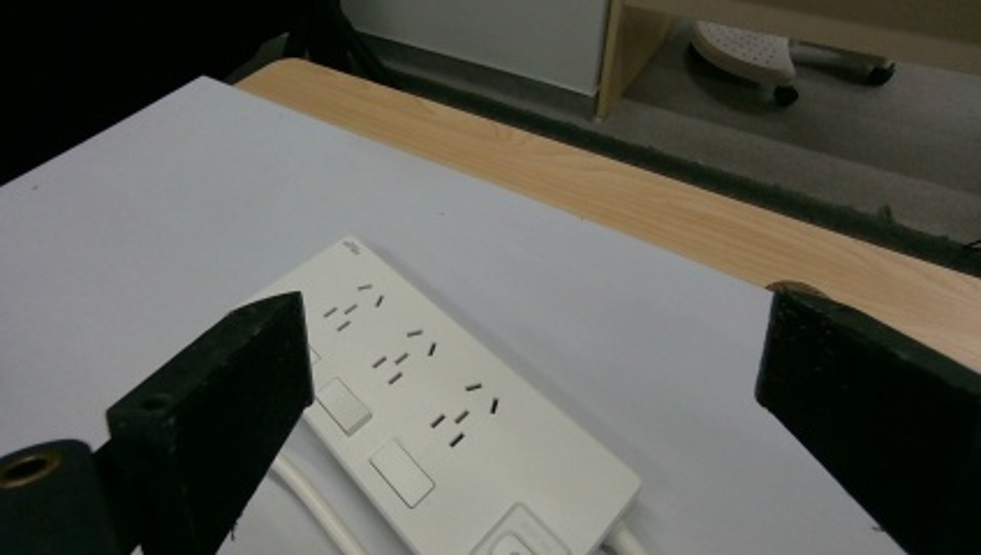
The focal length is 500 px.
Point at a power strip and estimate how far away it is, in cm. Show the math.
Position in the image: (489, 479)
Endpoints: (367, 493), (487, 352)
Apparent size = sqrt((487 - 367)**2 + (493 - 352)**2) = 185 px
Real size ~ 8.3 cm
Distance from the camera = focal length * real size / apparent size = 500 * 8.3 / 185 = 22.4 cm
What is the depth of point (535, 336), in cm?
28.6
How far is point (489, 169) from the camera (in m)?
0.414
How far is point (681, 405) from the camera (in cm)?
25.6
